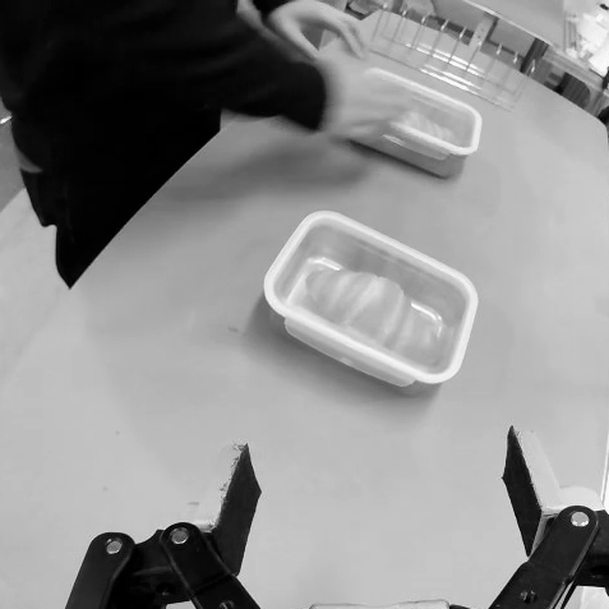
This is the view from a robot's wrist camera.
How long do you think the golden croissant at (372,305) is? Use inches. I make the golden croissant at (372,305) about 5.7 inches.
